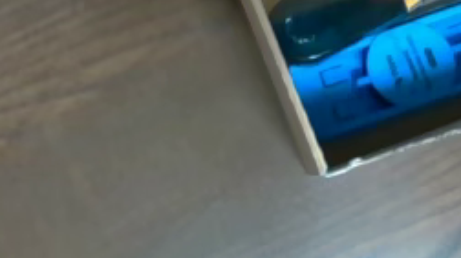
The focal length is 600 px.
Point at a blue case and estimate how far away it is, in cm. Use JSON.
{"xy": [410, 66], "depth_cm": 36.9}
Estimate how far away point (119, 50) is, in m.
0.421
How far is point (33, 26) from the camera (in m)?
0.431
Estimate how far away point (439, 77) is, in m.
0.366
